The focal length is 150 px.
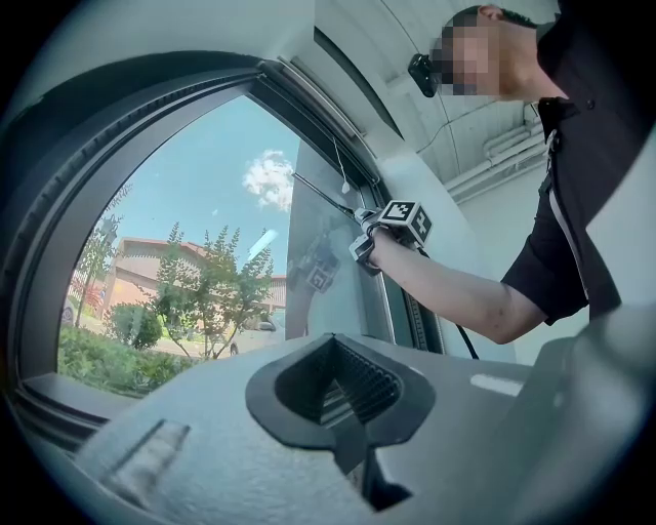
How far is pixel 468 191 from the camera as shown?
4.777 ft

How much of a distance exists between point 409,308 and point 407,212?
1.072 ft

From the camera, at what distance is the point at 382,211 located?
0.30 metres

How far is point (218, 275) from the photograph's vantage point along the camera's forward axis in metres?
0.25

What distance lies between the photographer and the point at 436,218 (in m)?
0.54

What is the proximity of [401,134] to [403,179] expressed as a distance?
941 millimetres

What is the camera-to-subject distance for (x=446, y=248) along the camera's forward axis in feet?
1.58

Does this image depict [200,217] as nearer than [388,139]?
Yes

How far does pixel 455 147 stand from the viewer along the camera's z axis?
1361 millimetres

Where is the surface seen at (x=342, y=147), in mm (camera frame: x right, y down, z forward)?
(45, -445, 536)

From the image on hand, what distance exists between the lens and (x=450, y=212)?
50.0 centimetres

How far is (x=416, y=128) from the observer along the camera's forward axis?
4.039 ft

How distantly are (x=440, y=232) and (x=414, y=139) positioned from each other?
1336 mm

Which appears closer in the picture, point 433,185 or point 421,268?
point 421,268

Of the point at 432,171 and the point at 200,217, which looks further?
the point at 432,171

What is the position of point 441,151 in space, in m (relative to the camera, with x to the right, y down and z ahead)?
(1.357, -1.333, 1.441)

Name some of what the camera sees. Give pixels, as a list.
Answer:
- squeegee blade (323, 194)

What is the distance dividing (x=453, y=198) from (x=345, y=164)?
1801 millimetres
